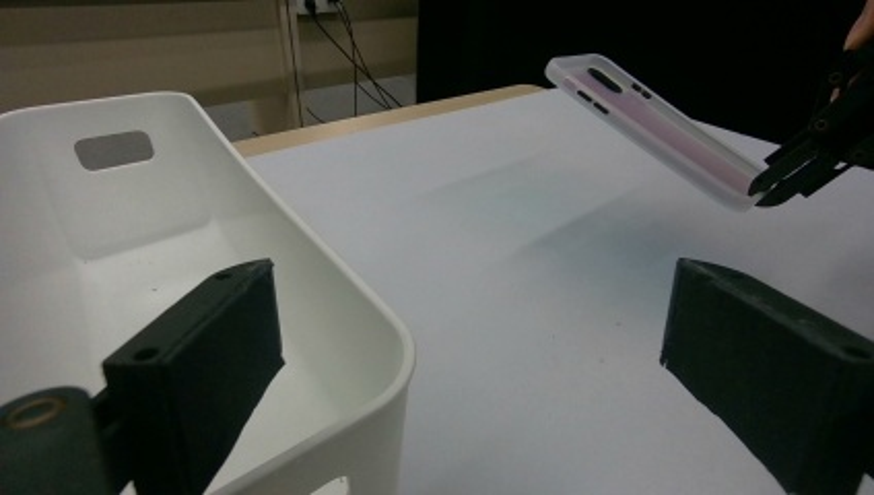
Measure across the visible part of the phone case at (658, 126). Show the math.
Physical size ≈ 14.1 cm
Opposite edges: (559, 58), (748, 188)
Size in pixels = sqrt((748 - 559)^2 + (188 - 58)^2) = 229 px
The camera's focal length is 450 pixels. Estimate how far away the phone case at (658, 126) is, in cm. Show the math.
Depth = focal length * physical size / size in pixels = 450 * 14.1 / 229 = 27.7 cm
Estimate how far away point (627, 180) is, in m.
0.434
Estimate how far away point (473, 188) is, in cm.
40.0
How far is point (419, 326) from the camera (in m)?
0.255
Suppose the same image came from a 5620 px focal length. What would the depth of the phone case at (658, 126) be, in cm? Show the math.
Depth = focal length * physical size / size in pixels = 5620 * 14.1 / 229 = 346.0 cm
